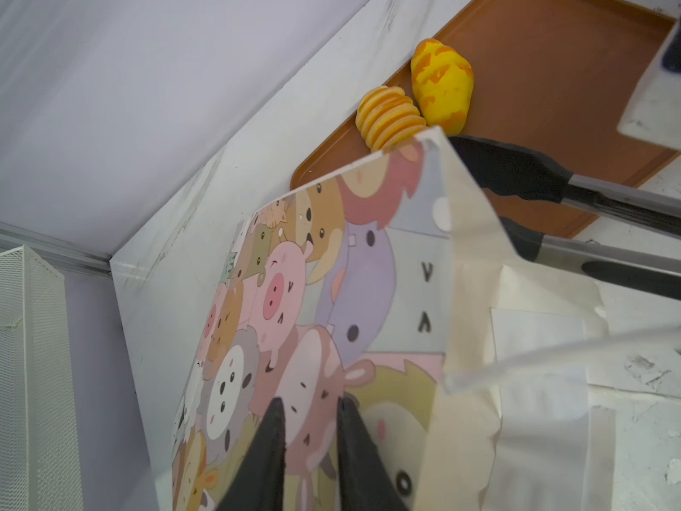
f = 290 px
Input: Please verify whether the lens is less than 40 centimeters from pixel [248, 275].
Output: Yes.
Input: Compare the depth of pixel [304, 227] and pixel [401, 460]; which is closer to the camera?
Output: Pixel [401, 460].
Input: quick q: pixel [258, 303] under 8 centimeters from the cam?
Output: No.
